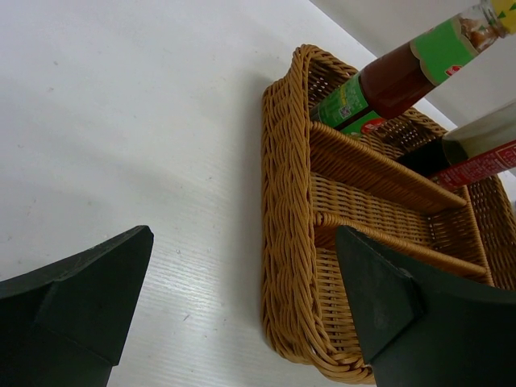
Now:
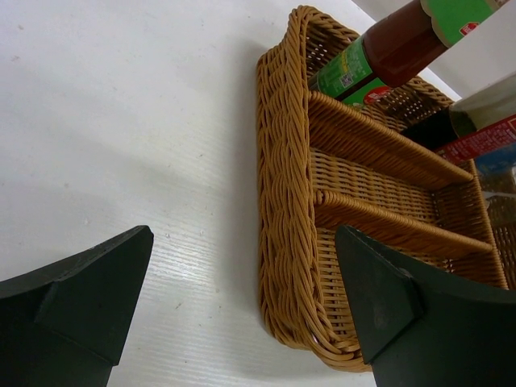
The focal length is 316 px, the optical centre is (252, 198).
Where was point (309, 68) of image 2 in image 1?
[311, 99]
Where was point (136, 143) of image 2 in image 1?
[152, 166]
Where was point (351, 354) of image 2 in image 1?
[348, 366]
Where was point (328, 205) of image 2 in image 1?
[327, 227]
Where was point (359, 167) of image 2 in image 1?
[358, 191]
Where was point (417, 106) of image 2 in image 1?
[412, 135]
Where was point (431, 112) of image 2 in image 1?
[426, 140]
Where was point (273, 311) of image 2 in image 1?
[275, 325]
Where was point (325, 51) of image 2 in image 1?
[326, 83]
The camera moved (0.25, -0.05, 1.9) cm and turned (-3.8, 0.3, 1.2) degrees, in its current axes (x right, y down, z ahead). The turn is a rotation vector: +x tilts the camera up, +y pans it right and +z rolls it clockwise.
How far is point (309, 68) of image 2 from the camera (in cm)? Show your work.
In image 1: (311, 99)
Lens distortion: small
With the camera's turn undone = (311, 99) rotated by (3.8, -0.3, -1.2) degrees = (308, 74)
Parallax in y = 74 - 68 = 6 px, too small to triangulate
Estimated depth ~ 33.0 cm
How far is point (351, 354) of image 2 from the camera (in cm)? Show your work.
In image 1: (348, 366)
Lens distortion: small
With the camera's turn undone = (348, 366) rotated by (3.8, -0.3, -1.2) degrees = (346, 338)
Parallax in y = 338 - 354 = -16 px
Pixels from centre = 338 - 198 = 140 px
Depth = (focal length * move down - pixels from centre * move ahead) / parallax = (316 * (-0.05) - 140 * 1.9) / (-16) = (-15.8 - 266) / (-16) = -281.8 / (-16) = 17.6 cm
